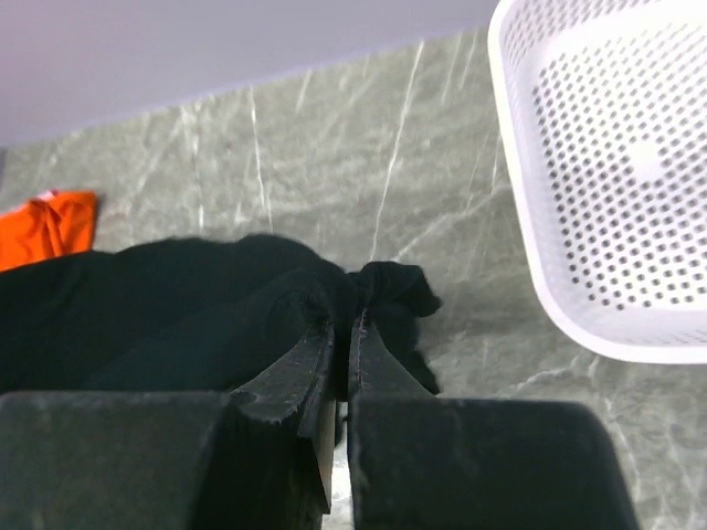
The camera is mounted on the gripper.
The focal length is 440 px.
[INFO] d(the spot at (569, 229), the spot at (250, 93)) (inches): 18
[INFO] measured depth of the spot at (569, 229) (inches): 16
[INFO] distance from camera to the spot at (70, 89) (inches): 25
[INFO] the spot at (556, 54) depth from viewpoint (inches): 18
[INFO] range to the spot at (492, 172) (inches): 18
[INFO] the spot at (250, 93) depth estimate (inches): 24
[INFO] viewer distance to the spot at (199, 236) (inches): 23
